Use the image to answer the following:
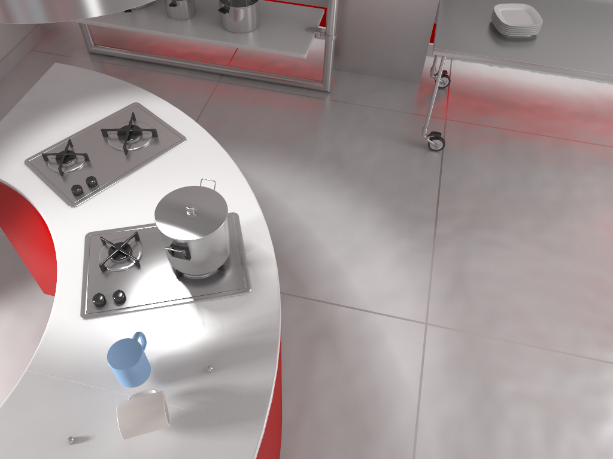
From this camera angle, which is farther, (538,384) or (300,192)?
(300,192)

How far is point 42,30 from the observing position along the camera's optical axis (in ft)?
12.4

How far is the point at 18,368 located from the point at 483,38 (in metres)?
2.66

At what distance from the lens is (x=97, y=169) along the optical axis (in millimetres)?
1740

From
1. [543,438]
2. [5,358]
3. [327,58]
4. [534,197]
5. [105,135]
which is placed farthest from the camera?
[327,58]

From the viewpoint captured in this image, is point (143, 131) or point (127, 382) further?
point (143, 131)

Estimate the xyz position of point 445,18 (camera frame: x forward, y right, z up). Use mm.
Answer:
(2811, 737, 1121)

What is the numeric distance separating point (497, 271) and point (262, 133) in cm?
156

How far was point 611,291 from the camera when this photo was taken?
2.56 metres

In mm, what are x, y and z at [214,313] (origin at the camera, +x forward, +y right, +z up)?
(1421, -248, -225)

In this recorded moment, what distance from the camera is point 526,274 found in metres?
2.61

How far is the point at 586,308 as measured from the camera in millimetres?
2502

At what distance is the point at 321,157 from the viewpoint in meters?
3.10

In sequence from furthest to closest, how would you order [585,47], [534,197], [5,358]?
[534,197]
[585,47]
[5,358]

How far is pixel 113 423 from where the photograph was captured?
123 cm

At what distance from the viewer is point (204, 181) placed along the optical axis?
1729mm

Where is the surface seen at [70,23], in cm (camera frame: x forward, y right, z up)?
(392, -174, 153)

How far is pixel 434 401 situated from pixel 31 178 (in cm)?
173

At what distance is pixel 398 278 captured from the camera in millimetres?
2574

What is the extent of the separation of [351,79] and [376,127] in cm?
50

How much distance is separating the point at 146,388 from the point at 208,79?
2.66 meters

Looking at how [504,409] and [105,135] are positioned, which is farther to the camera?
[504,409]

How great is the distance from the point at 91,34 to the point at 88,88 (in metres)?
1.85
